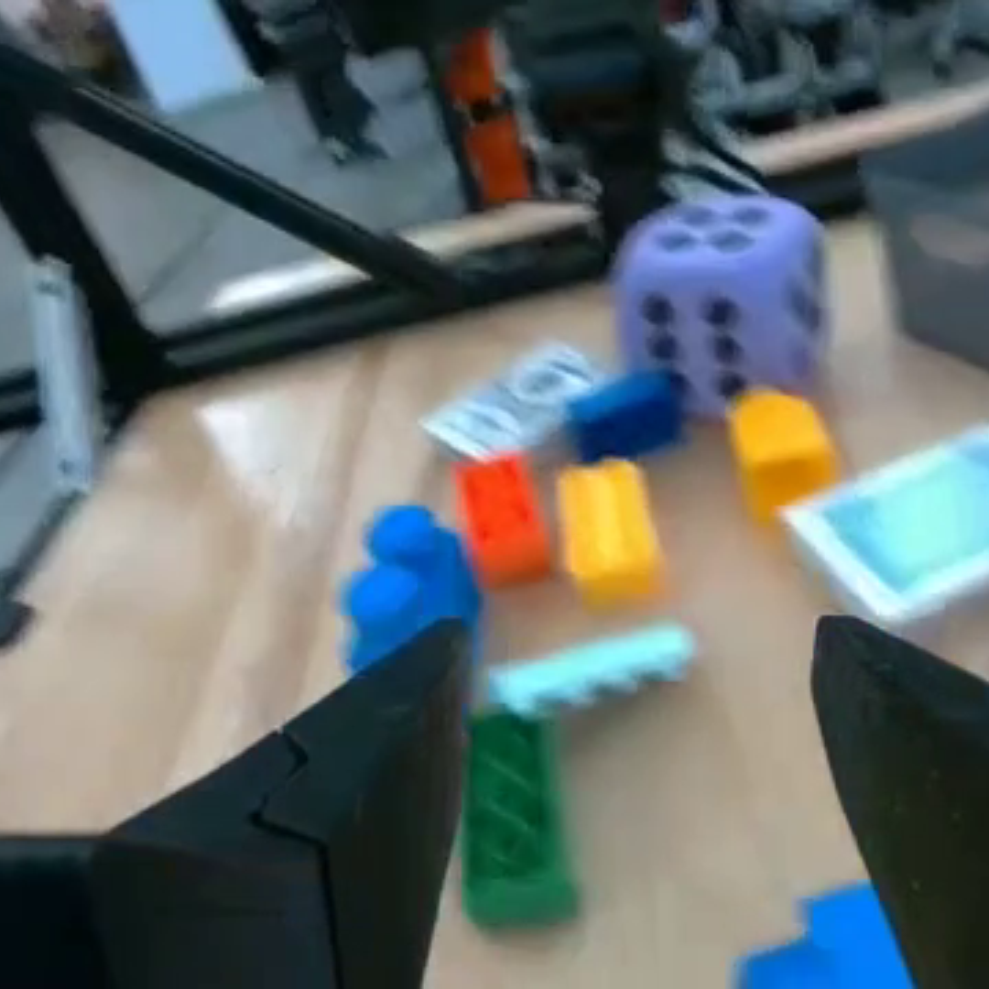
### The location of the purple die located at (723, 300): how do I move the green brick located at (523, 891) there, using the camera's left/right, up/down and forward/back?
Right 80 millimeters, up 189 millimeters, forward 139 millimeters

### With respect to the green brick located at (523, 891), where is the blue brick located at (624, 416) in depth from the camera: farther or closer?
Farther

### Which way does the blue brick located at (624, 416) have to go in the picture to reach the green brick located at (523, 891)? Up or down?
Down

